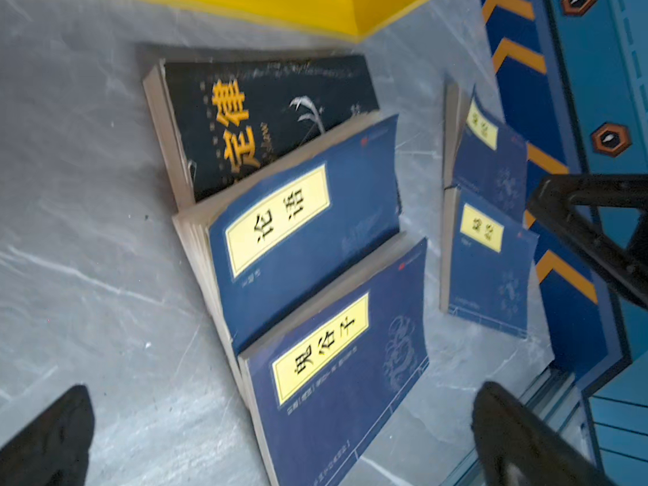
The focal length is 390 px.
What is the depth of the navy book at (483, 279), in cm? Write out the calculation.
Real size ≈ 13.4 cm
Opposite edges: (479, 323), (492, 204)
Apparent size = √((492 - 479)² + (323 - 204)²) = 120 px
Depth = focal length × real size / apparent size = 390 × 13.4 / 120 = 43.5 cm
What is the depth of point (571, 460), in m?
0.07
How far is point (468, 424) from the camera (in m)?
0.41
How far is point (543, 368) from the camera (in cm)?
53.7
